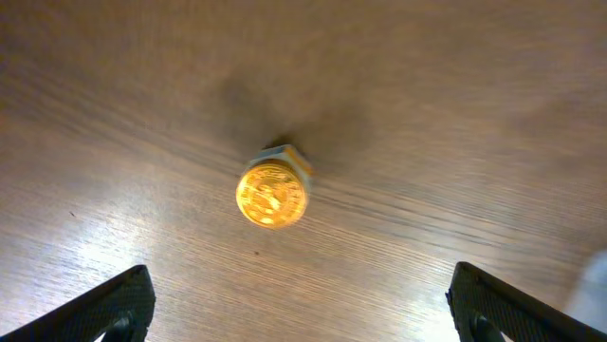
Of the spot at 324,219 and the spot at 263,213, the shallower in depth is the spot at 263,213.
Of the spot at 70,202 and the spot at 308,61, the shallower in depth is the spot at 308,61.
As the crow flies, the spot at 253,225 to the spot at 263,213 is 6.4 centimeters.
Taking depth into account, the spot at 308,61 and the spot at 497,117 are 13.2 centimeters apart.
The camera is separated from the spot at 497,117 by 20.5 centimeters.
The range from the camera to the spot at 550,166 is 21.2 centimeters.
